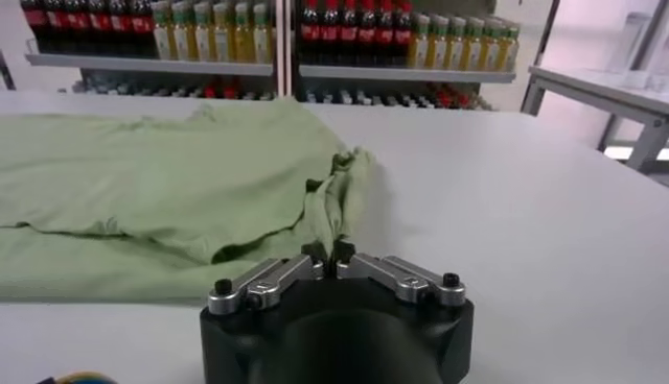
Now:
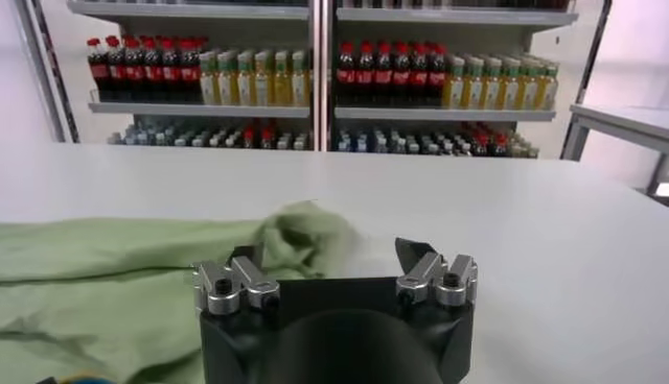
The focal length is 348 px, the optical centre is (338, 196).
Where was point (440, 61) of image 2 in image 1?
[406, 18]
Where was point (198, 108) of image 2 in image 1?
[152, 62]
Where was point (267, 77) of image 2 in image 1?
[227, 31]
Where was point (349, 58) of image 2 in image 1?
[313, 13]
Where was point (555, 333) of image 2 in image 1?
[491, 253]
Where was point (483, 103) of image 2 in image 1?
[447, 64]
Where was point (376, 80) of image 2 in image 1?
[342, 37]
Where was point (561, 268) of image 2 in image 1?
[503, 202]
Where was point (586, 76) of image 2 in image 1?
[545, 39]
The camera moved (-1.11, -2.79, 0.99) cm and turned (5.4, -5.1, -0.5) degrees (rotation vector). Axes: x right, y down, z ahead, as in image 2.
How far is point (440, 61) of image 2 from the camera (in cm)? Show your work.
In image 1: (406, 18)
Lens distortion: small
With the camera's turn undone = (406, 18) rotated by (-5.4, 5.1, 0.5) degrees = (437, 55)
Shift in y = 55 − 61 = -6 px, too small to triangulate
Depth ≈ 132.7 cm
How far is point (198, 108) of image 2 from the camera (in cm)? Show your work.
In image 1: (152, 62)
Lens distortion: small
With the camera's turn undone = (152, 62) rotated by (-5.4, 5.1, 0.5) degrees = (196, 102)
Shift in y = 102 − 108 = -6 px, too small to triangulate
Depth ≈ 136.4 cm
